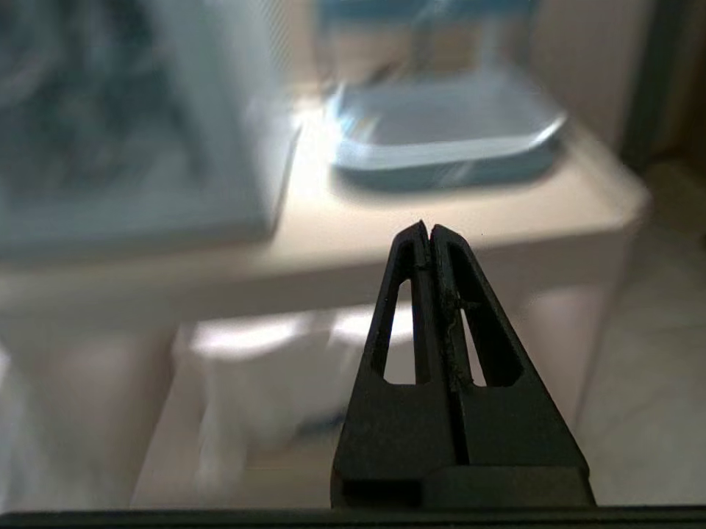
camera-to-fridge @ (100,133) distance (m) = 0.552
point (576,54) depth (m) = 1.072
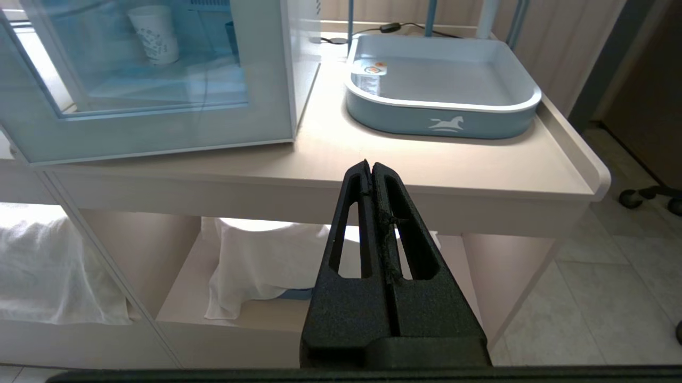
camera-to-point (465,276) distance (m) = 0.946
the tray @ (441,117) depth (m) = 0.552
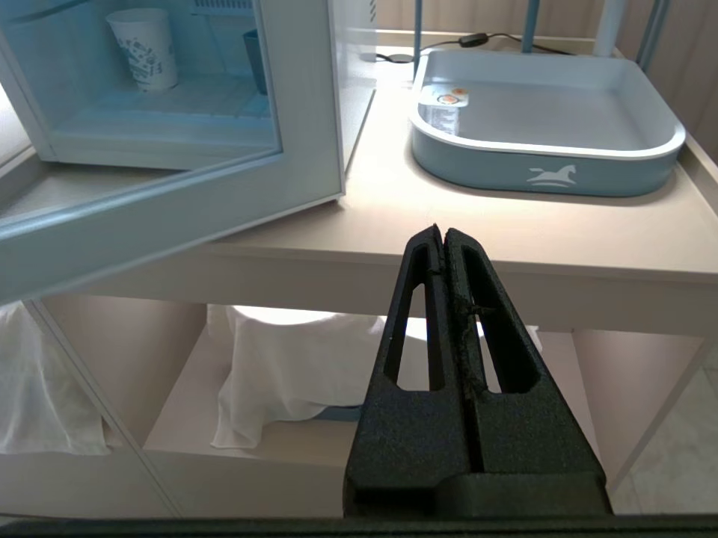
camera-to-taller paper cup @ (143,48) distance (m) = 0.641
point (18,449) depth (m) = 0.909
